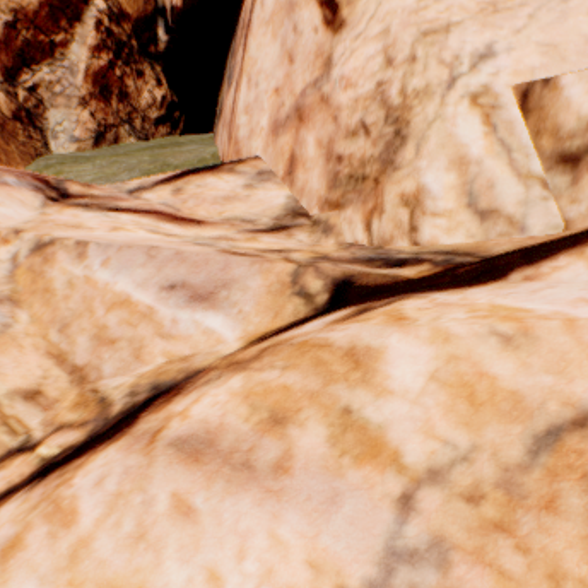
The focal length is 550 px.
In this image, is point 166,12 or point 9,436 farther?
point 166,12

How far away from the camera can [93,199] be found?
9460mm

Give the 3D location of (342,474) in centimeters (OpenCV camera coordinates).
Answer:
(28, 103, 299)

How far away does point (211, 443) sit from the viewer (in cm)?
346

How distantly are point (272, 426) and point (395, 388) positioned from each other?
2.67ft

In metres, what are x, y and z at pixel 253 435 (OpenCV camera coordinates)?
(-0.25, 0.90, 3.40)

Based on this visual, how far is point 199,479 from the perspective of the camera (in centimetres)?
328

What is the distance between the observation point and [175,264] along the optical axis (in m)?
6.25

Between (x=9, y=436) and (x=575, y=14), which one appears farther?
(x=575, y=14)

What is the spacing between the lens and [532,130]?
5964mm

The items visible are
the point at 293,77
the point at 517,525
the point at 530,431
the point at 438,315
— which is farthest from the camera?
the point at 293,77

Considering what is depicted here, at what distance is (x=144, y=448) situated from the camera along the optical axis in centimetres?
366

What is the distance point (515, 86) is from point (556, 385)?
4525 mm

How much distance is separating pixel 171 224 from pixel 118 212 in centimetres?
106

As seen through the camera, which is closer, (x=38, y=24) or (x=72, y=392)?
(x=72, y=392)

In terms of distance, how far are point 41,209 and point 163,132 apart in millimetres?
11131

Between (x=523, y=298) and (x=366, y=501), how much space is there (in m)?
1.87

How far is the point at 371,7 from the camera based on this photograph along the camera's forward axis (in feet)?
25.9

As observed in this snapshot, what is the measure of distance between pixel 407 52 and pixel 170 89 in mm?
13796

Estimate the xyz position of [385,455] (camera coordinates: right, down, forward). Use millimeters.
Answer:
(526, 929, 2993)

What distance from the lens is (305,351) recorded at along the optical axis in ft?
12.8

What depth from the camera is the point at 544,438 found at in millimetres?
2666

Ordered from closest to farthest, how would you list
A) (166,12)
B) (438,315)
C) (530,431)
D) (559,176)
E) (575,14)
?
1. (530,431)
2. (438,315)
3. (559,176)
4. (575,14)
5. (166,12)
